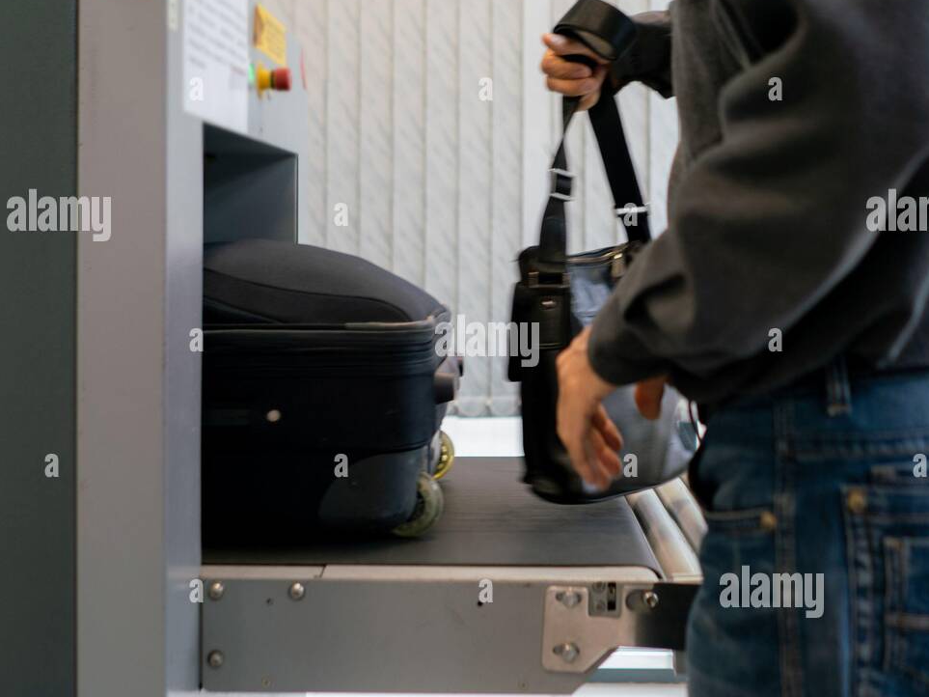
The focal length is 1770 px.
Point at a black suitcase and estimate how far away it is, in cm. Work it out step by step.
Location: (319, 393)
Opposite edges: (279, 242), (357, 531)
Span in the image = √((357 - 279)² + (531 - 242)²) = 299 px
Actual span ≈ 31.0 cm
Depth = focal length × actual span / span in the image = 1770 × 31.0 / 299 = 183.5 cm
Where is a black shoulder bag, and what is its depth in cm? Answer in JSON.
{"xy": [584, 295], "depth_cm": 189.3}
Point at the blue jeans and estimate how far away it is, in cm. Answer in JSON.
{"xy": [880, 565], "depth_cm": 133.9}
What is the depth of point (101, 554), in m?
1.640
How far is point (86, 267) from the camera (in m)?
1.624
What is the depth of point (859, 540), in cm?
133.9
